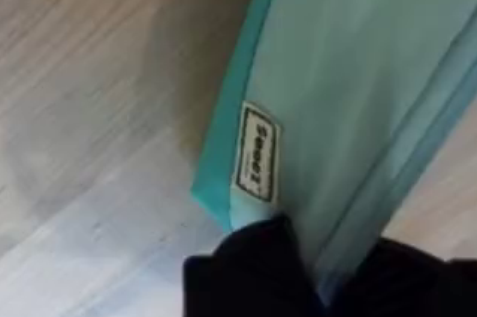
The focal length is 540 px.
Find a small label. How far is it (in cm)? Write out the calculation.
Location: (256, 171)
Endpoints: (255, 195), (259, 109)
Size in the image = √((259 − 255)² + (195 − 109)²) = 86 px
True size ≈ 3.0 cm
Distance from the camera = focal length × true size ÷ size in the image = 540 × 3.0 ÷ 86 = 18.8 cm
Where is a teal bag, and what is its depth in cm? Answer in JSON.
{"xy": [392, 12], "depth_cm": 14.9}
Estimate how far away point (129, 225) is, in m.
0.257
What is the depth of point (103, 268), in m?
0.267
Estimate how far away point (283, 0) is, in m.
0.180
